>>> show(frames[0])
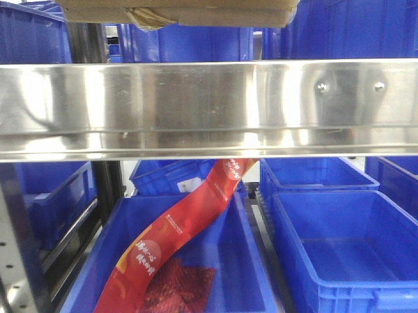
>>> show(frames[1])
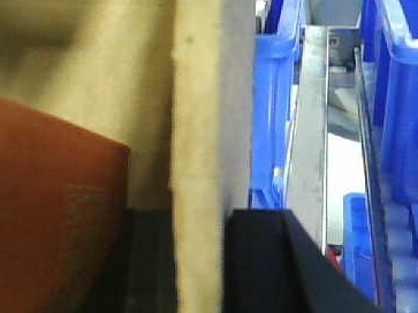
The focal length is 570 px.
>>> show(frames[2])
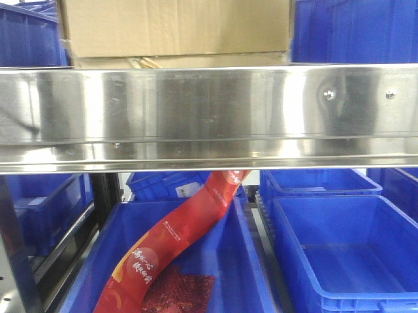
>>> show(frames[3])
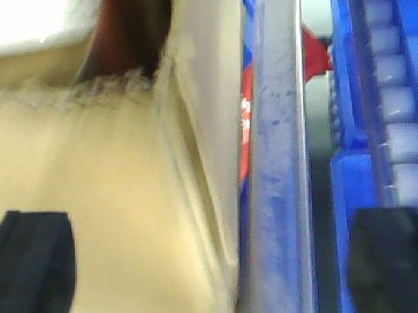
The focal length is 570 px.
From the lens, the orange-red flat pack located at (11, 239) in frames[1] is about 11 centimeters away.
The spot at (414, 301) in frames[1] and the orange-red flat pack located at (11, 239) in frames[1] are 46 centimeters apart.
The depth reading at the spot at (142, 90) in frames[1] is 27 centimeters.
